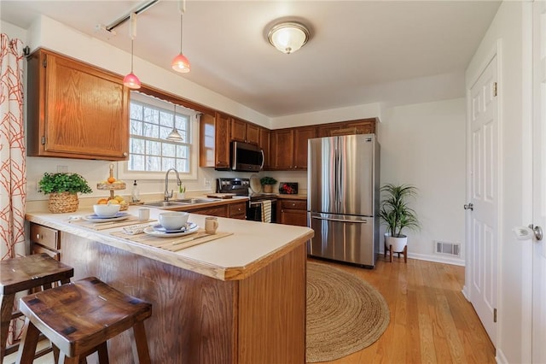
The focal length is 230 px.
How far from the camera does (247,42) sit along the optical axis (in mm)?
2055

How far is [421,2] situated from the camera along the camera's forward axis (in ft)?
5.21

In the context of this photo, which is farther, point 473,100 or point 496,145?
point 473,100

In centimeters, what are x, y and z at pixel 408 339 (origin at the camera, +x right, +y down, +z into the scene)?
(101, 117, 173)

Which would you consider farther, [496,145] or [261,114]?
[261,114]

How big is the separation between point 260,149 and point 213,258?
3556 mm

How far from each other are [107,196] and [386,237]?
12.1 ft

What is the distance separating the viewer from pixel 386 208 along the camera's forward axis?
376 cm

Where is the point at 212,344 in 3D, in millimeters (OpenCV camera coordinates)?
(-219, 593, 847)

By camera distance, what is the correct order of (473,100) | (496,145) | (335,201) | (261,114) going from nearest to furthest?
(496,145), (473,100), (335,201), (261,114)

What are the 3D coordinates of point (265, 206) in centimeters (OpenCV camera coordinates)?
(-11, 38, 364)

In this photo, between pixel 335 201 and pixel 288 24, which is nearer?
pixel 288 24

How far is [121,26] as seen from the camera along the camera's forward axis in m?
1.85

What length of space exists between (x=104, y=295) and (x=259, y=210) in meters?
2.60

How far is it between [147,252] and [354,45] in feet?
7.44

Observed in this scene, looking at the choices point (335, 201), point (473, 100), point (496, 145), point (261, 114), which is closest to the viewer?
point (496, 145)

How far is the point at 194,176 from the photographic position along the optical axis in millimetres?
3367

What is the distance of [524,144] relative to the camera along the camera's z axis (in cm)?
123

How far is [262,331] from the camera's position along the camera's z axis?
3.01ft

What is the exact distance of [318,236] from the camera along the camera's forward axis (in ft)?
11.3

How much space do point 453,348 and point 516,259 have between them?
80 centimetres

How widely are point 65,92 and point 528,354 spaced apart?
3.41 metres

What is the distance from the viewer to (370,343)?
169cm
